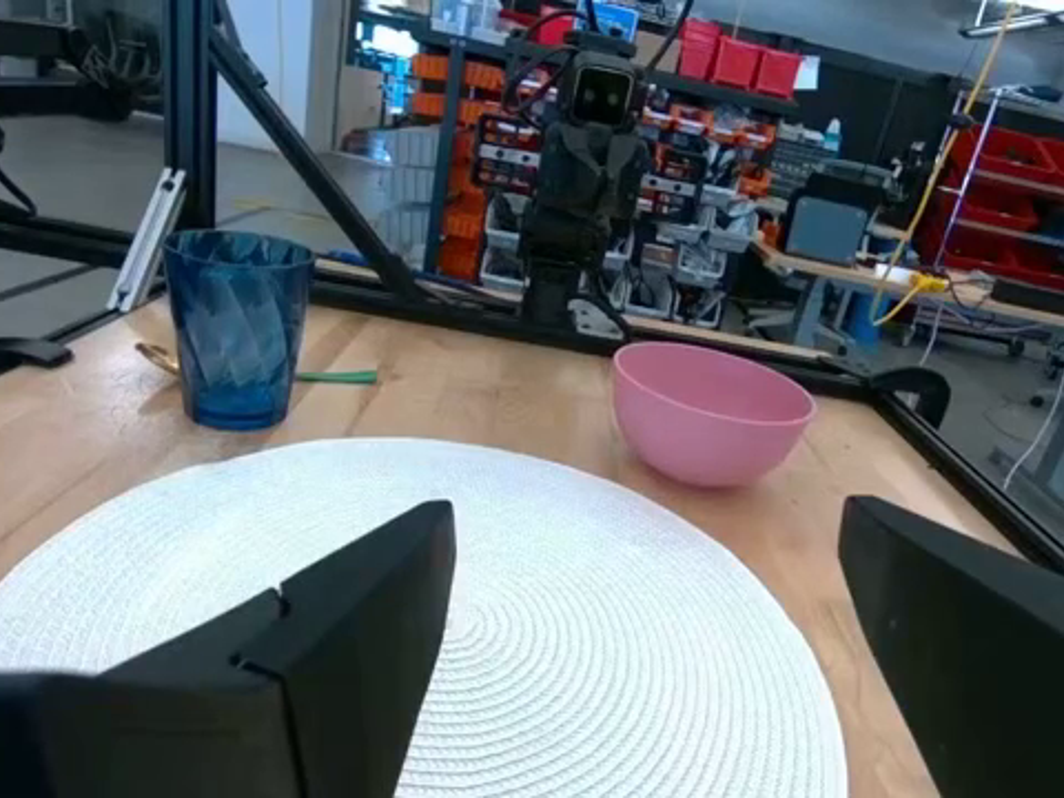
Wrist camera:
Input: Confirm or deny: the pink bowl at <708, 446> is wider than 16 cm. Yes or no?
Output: no
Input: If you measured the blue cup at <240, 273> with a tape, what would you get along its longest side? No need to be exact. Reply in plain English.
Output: Probably 13 cm.
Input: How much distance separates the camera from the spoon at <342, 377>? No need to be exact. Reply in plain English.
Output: Estimated at 57 cm.
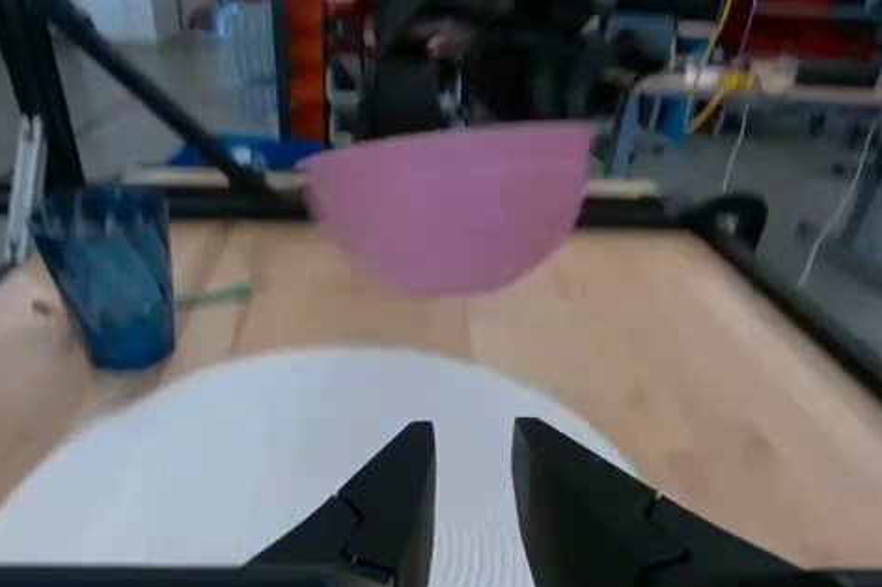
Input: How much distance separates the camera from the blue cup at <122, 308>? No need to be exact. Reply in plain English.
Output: Estimated at 42 cm.
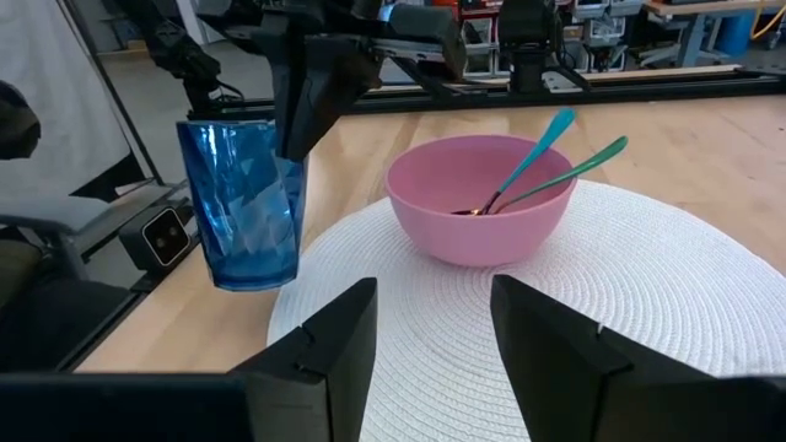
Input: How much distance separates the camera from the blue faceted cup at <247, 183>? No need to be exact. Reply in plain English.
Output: Estimated at 25 cm.
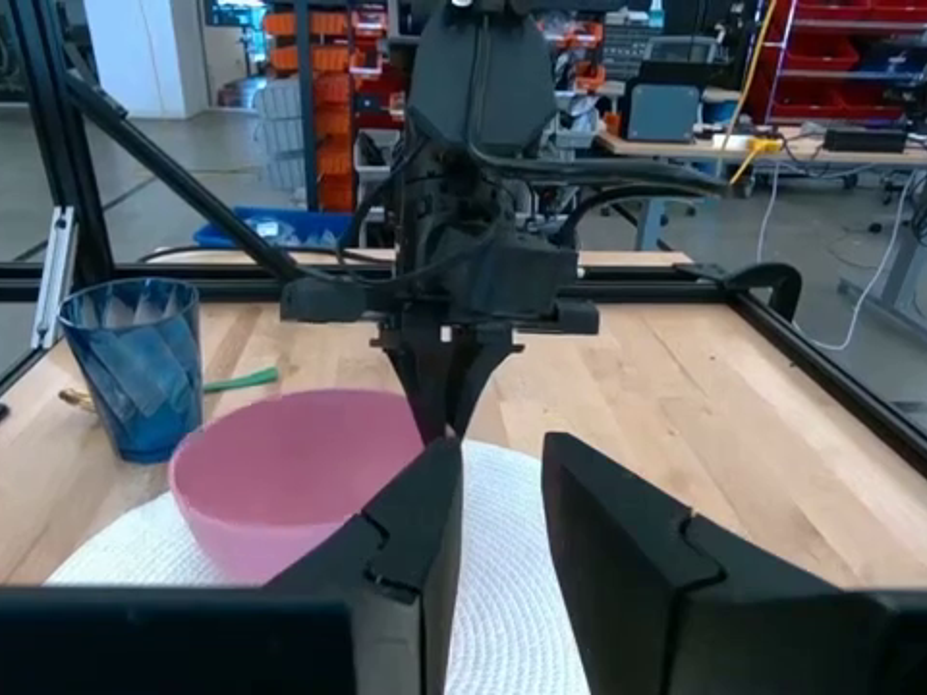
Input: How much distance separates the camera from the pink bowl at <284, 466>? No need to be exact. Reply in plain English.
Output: Estimated at 39 cm.
